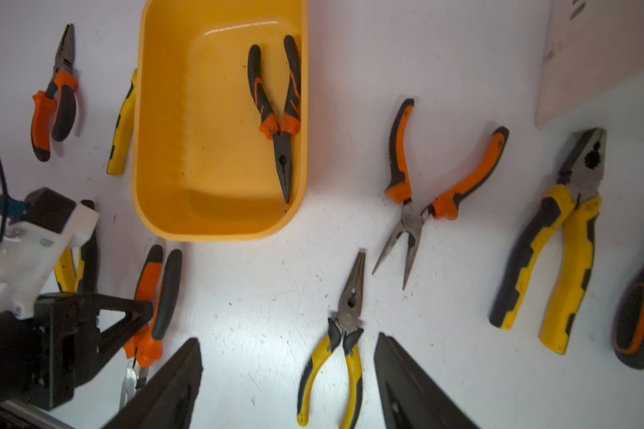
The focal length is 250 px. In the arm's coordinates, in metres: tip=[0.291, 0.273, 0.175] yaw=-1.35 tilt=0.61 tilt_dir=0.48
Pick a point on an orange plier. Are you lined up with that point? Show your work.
Orange plier: pixel (144, 347)
Where the gripper would land if lowered vertically: (325, 283)
Offset right in the image ≈ -0.183 m
Offset up in the image ≈ -0.062 m
Image right, in the arm's axes = (cos(yaw), sin(yaw)) = (cos(-1.35), sin(-1.35)) = (0.219, -0.976)
Image up, in the arm's axes = (-sin(yaw), cos(yaw)) = (0.976, 0.219)
Move = offset right × image right + offset up × image up = -0.183 × (0.219, -0.976) + (-0.062) × (0.976, 0.219) = (-0.101, 0.165) m
Goal = tip + move = (0.291, 0.273) + (-0.101, 0.165) = (0.190, 0.438) m
Distance to move = √((-0.101)² + 0.165²) = 0.193 m
Lined up (within 0.02 m)? 0.193 ≥ 0.02, so no
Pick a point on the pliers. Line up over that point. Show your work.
Pliers: pixel (569, 206)
Where the gripper would land if lowered vertically: (325, 283)
Offset right in the image ≈ 0.207 m
Offset up in the image ≈ 0.069 m
Image right, in the arm's axes = (cos(yaw), sin(yaw)) = (cos(-1.35), sin(-1.35)) = (0.219, -0.976)
Image up, in the arm's axes = (-sin(yaw), cos(yaw)) = (0.976, 0.219)
Move = offset right × image right + offset up × image up = 0.207 × (0.219, -0.976) + 0.069 × (0.976, 0.219) = (0.113, -0.187) m
Goal = tip + move = (0.291, 0.273) + (0.113, -0.187) = (0.404, 0.086) m
Distance to move = √(0.113² + (-0.187)²) = 0.218 m
Lined up before the move (within 0.02 m)? 0.218 ≥ 0.02, so no
